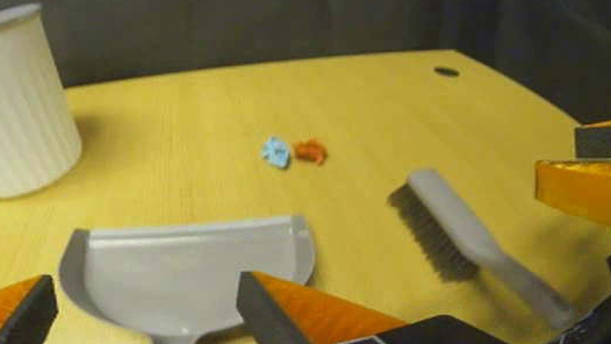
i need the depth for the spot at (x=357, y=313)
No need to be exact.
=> About 5in
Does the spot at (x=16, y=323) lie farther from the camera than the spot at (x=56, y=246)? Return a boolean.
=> False
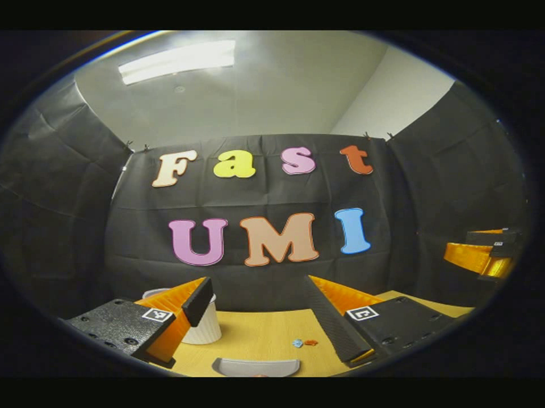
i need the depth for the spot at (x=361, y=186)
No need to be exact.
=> About 33in
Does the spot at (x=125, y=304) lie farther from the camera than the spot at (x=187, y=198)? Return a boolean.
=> False
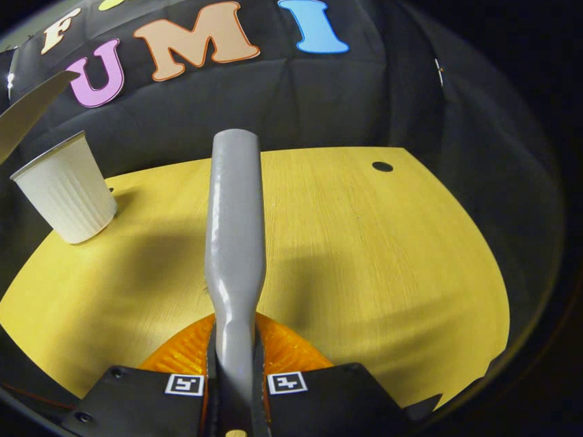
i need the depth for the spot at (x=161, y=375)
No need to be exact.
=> About 2in
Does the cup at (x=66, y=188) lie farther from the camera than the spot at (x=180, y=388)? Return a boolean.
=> True
